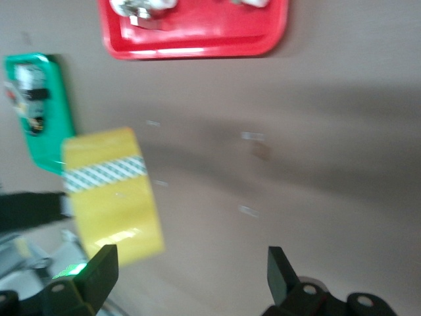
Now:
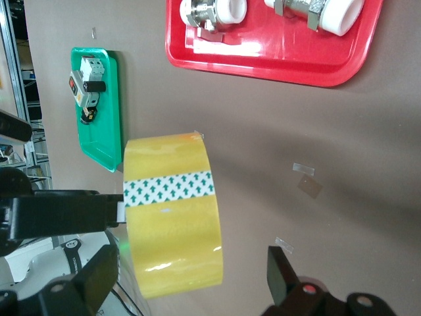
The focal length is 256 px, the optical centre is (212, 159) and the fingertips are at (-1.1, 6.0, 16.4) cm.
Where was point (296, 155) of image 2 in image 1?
[243, 125]
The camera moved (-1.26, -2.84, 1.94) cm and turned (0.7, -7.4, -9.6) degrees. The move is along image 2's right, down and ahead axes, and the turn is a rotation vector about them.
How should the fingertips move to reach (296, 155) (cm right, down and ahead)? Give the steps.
Match in image 1: (243, 125)
Lens distortion: small
With the camera's turn undone = (243, 125) rotated by (-0.7, 7.4, 9.6) degrees = (282, 136)
Parallax in y = 136 − 155 = -19 px
Pixels from centre = 136 − 159 = -23 px
Depth = (focal length × move down − pixels from centre × move ahead) / parallax = (256 × (-2.84) − (-23) × 1.94) / (-19) = (-727.04 − (-44.62)) / (-19) = -682.42 / (-19) = 35.9 cm
Right of the camera = (x − centre x) × depth / focal length = (296 − 212) × 35.9 / 256 = 11.8 cm
Down from the camera = (y − centre y) × depth / focal length = (155 − 159) × 35.9 / 256 = -0.6 cm
From the fingertips = (right, down, depth) − fingertips = (11.8, -0.6, 35.9) − (-1.1, 6.0, 16.4) = (12.9, -6.6, 19.5) cm
Between the fingers? no
